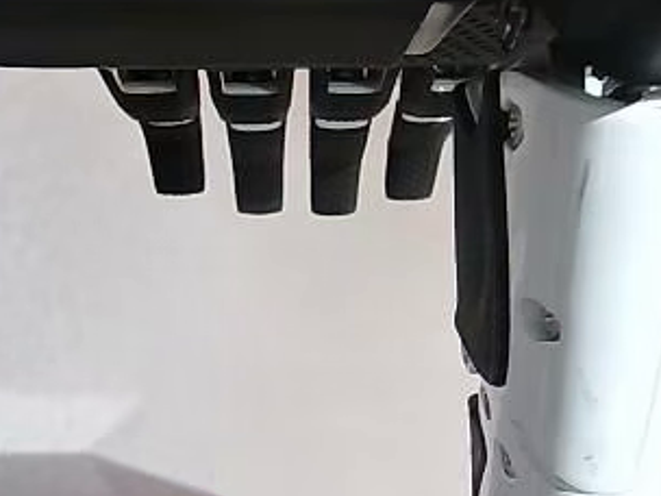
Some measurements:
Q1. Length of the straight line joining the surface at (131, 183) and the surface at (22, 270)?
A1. 16.4 cm

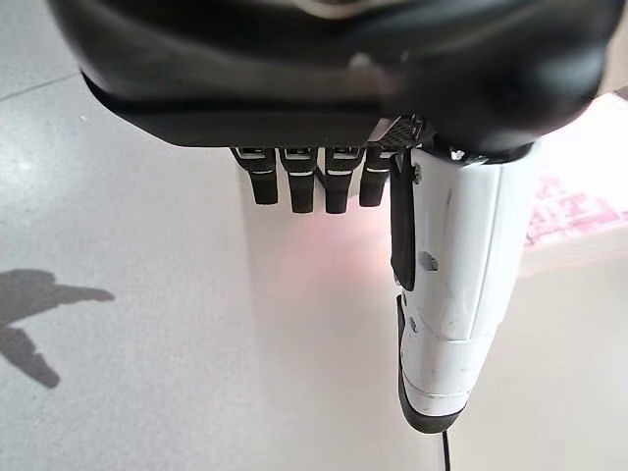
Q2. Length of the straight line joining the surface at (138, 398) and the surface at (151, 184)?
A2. 39.9 cm

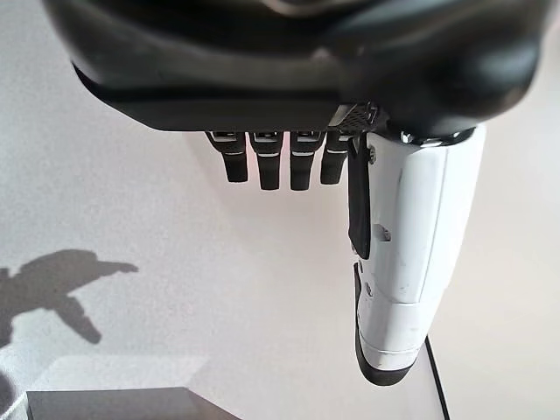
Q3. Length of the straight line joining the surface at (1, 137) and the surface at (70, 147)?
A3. 10.2 cm

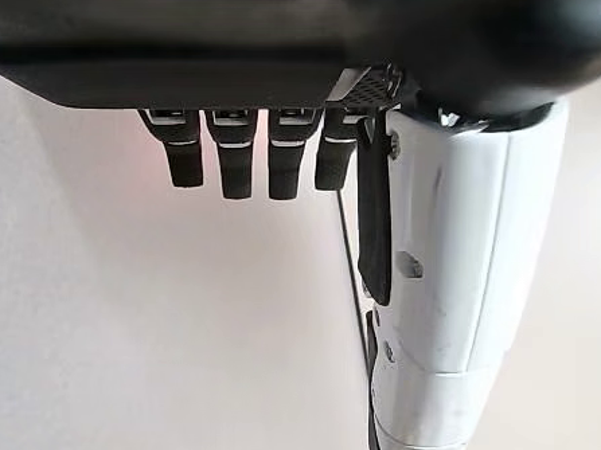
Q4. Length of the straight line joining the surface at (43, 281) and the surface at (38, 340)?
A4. 9.8 cm

